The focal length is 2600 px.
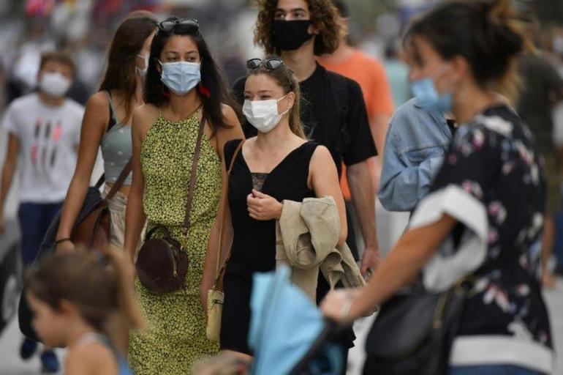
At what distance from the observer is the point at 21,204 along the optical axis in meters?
16.6

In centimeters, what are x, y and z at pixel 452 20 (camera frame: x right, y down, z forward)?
(47, -46, 721)

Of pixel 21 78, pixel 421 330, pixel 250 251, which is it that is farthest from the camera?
pixel 21 78

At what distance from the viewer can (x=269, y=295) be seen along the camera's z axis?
712 centimetres

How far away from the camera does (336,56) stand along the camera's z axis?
14.8 m

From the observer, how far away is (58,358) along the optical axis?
16687 millimetres

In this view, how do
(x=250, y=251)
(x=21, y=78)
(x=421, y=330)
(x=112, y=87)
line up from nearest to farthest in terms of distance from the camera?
(x=421, y=330) < (x=250, y=251) < (x=112, y=87) < (x=21, y=78)

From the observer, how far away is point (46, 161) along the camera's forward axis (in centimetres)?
1672

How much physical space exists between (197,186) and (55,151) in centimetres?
591

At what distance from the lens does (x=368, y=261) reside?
474 inches

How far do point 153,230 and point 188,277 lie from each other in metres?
0.29

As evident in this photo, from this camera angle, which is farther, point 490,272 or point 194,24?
point 194,24

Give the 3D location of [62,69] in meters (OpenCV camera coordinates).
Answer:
(-1.41, -0.76, 16.80)

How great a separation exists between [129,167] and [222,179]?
1.09m

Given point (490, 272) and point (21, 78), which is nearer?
point (490, 272)

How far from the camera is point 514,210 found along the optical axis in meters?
6.99

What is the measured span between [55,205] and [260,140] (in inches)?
254

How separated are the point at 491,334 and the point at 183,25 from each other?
411cm

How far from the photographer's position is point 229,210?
10.4 m

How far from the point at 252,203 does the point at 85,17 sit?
50.2m

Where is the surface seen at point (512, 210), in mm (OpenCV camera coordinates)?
(621, 62, 6988)

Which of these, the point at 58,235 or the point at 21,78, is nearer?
the point at 58,235

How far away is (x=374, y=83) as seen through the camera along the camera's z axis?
583 inches
